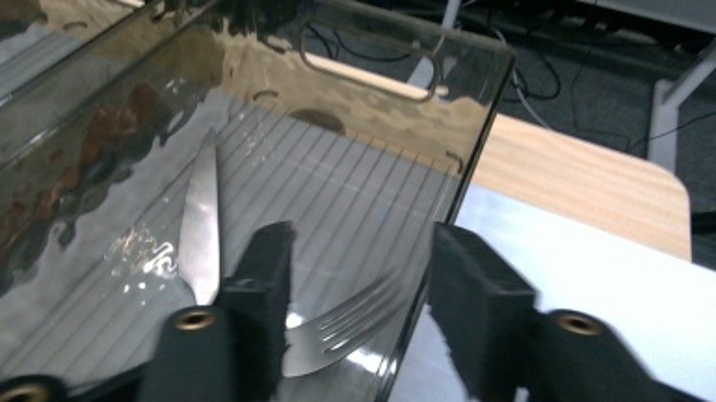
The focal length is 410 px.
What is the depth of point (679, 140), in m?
1.23
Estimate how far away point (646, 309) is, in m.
0.20
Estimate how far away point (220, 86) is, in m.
0.26
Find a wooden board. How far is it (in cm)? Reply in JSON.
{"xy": [577, 183], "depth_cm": 26.5}
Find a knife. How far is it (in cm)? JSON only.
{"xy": [199, 218], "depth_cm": 21.5}
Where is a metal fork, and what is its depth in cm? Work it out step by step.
Location: (346, 322)
Edge pixels: (331, 309), (354, 348)
Span in pixels = √((354 − 331)² + (348 − 309)²) = 45 px
Actual span ≈ 2.0 cm
Distance from the camera = focal length × actual span / span in pixels = 410 × 2.0 / 45 = 18.2 cm
